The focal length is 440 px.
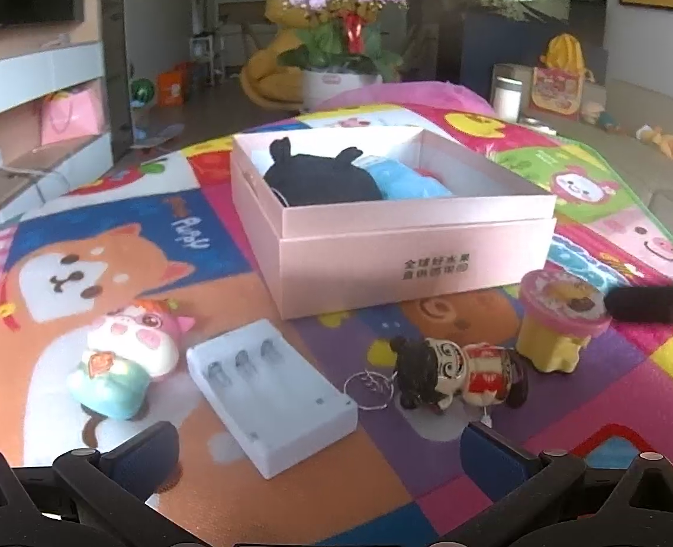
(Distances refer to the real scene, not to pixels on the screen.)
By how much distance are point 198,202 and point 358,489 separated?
326 mm

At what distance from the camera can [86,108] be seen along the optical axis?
1.860 meters

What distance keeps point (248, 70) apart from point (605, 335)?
203.8cm

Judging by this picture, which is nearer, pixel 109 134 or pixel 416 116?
pixel 416 116

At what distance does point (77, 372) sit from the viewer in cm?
17.2

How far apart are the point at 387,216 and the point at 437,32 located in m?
2.689

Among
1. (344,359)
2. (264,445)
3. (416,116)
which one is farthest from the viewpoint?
(416,116)

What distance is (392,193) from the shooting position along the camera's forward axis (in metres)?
0.324

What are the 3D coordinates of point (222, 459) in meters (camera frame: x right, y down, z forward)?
(-0.047, 0.077, 0.168)

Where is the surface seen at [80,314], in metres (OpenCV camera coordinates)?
(-0.163, 0.023, 0.249)

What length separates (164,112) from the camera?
3475 mm

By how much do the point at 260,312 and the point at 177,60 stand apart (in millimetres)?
5089

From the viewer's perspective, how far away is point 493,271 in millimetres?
286

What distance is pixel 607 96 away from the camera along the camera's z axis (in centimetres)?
196.0

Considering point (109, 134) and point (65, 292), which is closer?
point (65, 292)

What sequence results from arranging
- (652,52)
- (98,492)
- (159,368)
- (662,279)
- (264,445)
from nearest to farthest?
1. (98,492)
2. (264,445)
3. (159,368)
4. (662,279)
5. (652,52)

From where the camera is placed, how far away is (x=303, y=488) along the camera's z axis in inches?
6.27

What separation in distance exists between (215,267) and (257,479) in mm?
174

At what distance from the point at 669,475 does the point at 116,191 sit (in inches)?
19.03

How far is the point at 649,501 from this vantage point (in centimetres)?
6.8

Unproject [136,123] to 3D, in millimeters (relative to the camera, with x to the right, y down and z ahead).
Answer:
(-1330, -1044, 2664)

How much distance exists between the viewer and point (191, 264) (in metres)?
0.306

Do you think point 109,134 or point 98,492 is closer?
point 98,492
